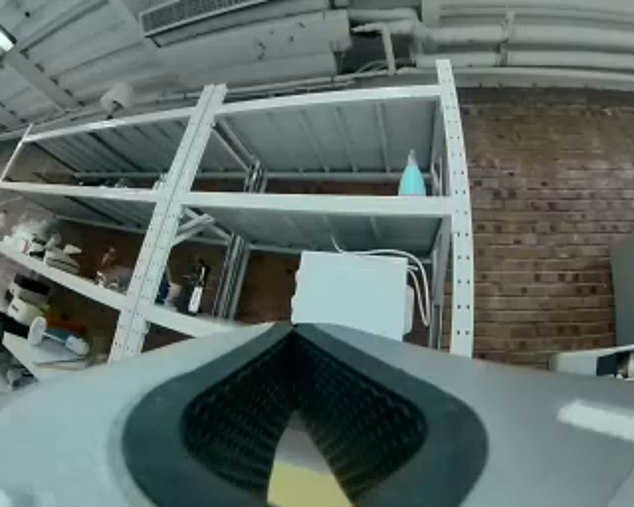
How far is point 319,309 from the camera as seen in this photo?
0.824 metres

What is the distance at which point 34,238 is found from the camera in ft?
5.169

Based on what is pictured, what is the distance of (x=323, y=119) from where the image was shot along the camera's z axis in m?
1.121

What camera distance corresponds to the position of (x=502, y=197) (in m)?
1.405

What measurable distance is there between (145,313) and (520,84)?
2.324 metres

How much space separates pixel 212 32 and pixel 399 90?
135.6 centimetres

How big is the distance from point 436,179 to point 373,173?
12.75 inches

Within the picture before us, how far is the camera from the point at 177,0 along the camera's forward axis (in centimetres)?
126.6

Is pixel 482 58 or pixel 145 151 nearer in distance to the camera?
pixel 482 58

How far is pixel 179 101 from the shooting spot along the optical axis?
208.1cm

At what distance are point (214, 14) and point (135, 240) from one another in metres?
1.533

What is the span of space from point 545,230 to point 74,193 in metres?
2.360

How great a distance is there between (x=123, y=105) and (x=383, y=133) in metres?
1.609

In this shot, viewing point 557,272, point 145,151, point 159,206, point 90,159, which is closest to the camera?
point 159,206

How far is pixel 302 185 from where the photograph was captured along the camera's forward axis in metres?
1.644

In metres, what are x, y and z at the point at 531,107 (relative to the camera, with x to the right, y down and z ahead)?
(1.333, -0.804, 1.480)

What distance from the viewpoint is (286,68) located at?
1.669 meters

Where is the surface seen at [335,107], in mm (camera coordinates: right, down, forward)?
(79, -539, 1029)

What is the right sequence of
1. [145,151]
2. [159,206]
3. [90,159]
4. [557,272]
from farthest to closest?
1. [90,159]
2. [145,151]
3. [557,272]
4. [159,206]

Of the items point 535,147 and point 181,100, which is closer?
point 535,147

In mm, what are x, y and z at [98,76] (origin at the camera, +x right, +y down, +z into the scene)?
(-2270, -1728, 2241)

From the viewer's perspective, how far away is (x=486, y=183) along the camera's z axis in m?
1.437
